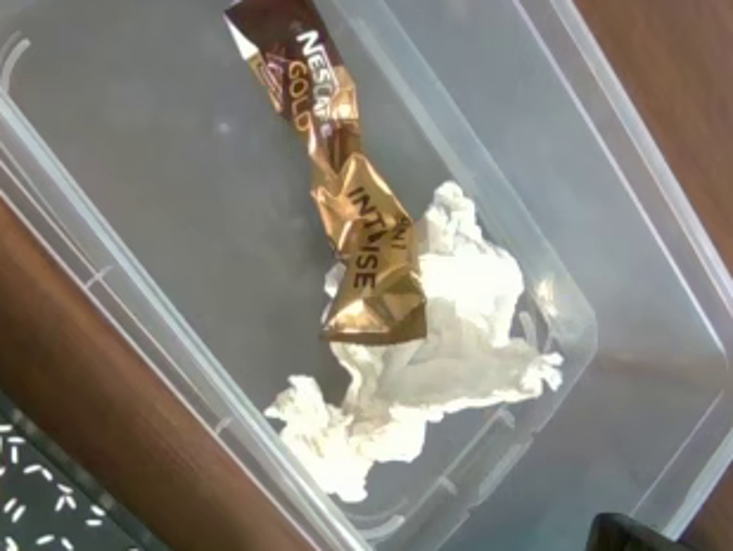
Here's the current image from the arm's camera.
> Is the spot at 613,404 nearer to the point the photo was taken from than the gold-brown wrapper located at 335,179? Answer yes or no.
no
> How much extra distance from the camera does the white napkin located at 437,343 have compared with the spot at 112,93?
approx. 5.0 centimetres
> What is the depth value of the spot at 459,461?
approx. 39.5 centimetres
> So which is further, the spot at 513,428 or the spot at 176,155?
the spot at 513,428
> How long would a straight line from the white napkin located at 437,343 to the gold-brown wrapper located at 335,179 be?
approx. 8.7 centimetres
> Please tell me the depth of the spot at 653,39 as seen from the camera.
approx. 47.0 centimetres
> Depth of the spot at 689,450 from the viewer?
approx. 34.2 centimetres
